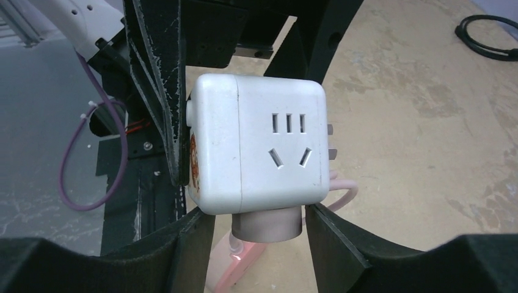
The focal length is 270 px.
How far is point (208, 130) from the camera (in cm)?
9.9
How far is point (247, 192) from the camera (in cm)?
10.2
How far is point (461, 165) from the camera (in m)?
0.40
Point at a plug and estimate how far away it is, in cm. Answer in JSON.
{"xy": [258, 115], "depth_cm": 10.6}
